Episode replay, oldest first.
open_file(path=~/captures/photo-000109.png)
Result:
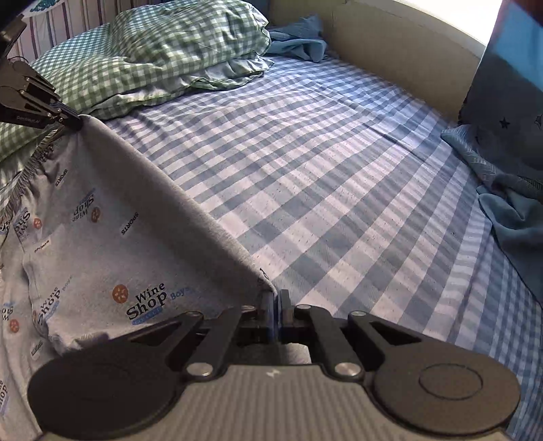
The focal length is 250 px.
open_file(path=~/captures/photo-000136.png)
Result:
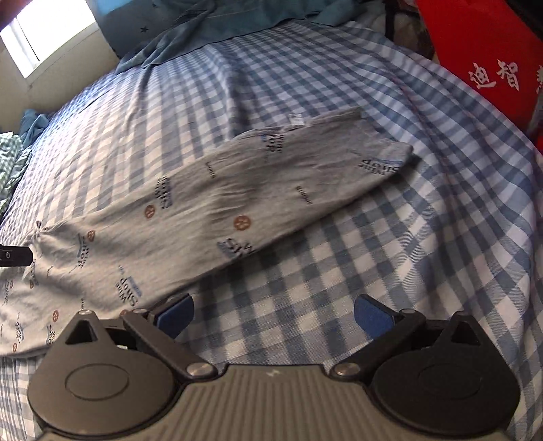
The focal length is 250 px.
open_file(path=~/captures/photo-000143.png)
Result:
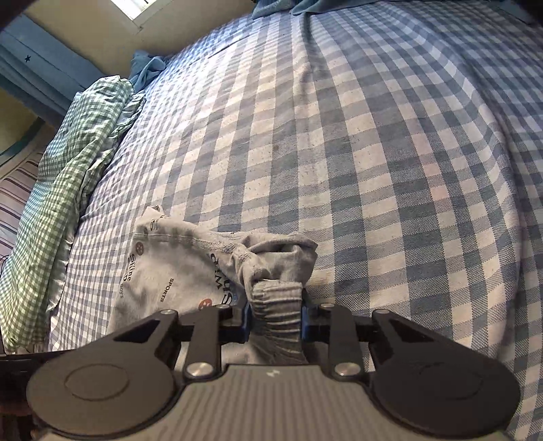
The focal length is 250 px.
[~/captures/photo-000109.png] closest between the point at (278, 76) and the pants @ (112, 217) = pants @ (112, 217)
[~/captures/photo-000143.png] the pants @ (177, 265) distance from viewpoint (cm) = 21.1
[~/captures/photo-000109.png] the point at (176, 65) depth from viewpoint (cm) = 35.9
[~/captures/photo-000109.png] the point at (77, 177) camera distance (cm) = 20.1
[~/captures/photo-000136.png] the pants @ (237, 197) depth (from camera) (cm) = 23.5
